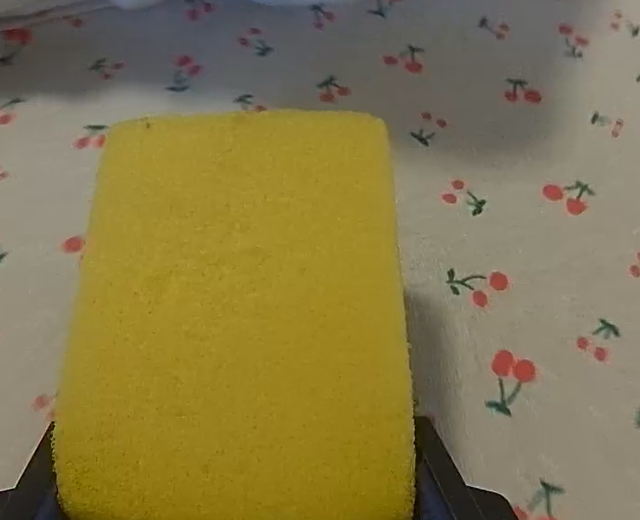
(1) Could you estimate how far pixel (519, 397) is from the camera?
Solution: Approximately 0.173 metres.
(2) How far would I have to move to get from pixel (234, 345) to pixel (197, 409) in a straight line?
Solution: It comes to 0.010 metres.
(3) Which is nearer to the camera, would you say: pixel (197, 409) or pixel (621, 223)?
Solution: Pixel (197, 409) is in front.
